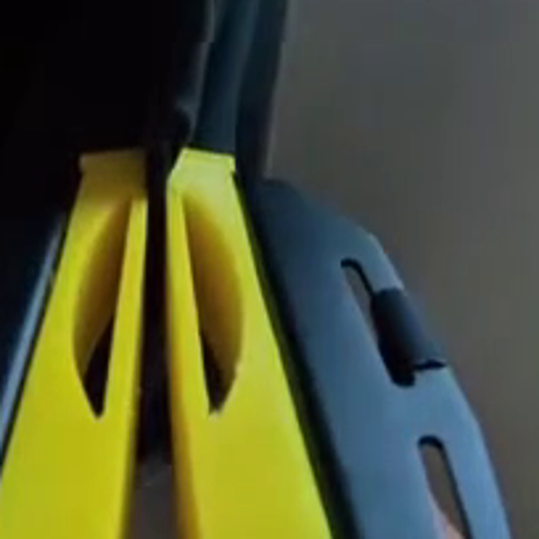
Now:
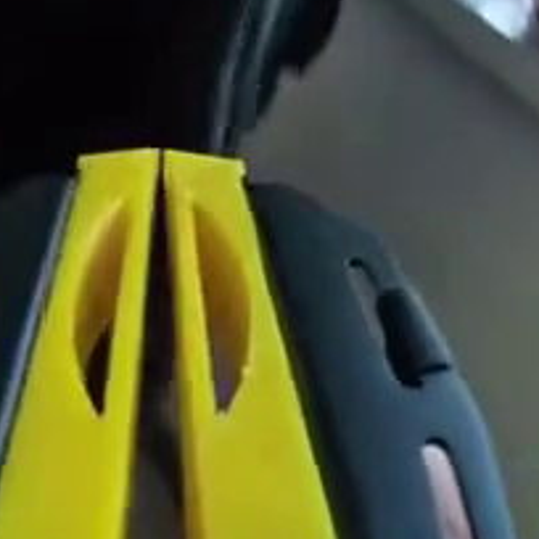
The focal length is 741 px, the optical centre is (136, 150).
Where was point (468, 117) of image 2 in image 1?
out of view
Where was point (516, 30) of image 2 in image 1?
out of view
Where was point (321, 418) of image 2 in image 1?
on the gripper
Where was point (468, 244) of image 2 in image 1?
out of view
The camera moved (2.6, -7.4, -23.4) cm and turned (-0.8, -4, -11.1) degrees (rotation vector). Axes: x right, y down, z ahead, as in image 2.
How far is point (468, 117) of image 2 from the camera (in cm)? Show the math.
Same point in image 1: out of view, so can't triangulate
Estimated depth ≈ 80.8 cm
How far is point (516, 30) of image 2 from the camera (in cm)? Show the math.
Same point in image 1: out of view, so can't triangulate
Estimated depth ≈ 75.7 cm
